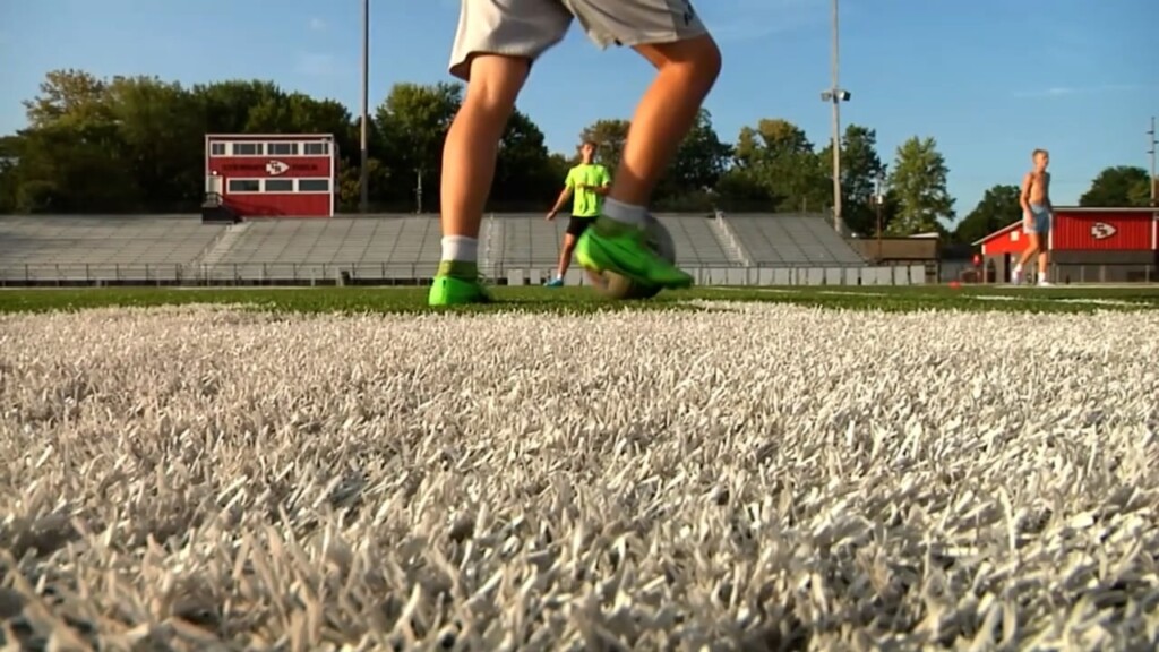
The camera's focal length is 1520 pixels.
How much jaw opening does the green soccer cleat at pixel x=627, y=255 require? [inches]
Somewhere near 4.5 in.
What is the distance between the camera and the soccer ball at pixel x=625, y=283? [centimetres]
343.5 cm or so.
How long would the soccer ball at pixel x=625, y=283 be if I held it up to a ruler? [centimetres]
Looks like 19.7 cm.
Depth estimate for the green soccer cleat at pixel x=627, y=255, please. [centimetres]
Depth: 338.8 cm.
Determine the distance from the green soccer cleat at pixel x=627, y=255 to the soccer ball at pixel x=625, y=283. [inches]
3.0 in or so.
